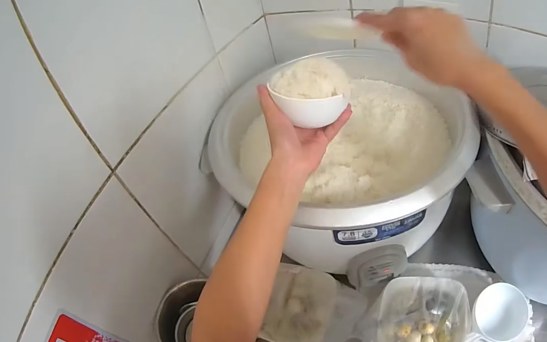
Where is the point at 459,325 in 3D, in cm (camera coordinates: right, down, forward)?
(30.2, 25.7, 40.2)

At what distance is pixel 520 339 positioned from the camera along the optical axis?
1.216ft

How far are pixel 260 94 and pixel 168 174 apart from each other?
0.232 metres

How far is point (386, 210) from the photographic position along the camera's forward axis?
0.360 metres

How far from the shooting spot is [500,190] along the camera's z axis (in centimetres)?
37.1

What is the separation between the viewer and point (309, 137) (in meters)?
0.400

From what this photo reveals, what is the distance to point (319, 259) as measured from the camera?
52.1 cm

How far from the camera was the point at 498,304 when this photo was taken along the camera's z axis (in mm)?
404

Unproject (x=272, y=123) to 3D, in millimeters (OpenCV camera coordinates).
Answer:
(-2, -56, 362)

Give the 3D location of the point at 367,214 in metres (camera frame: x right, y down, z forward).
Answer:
(0.115, 0.053, 0.367)

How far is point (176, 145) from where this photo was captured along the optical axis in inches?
20.60

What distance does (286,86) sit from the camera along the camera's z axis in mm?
360

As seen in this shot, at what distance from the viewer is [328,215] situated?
0.385 m

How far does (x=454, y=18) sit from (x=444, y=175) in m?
0.212
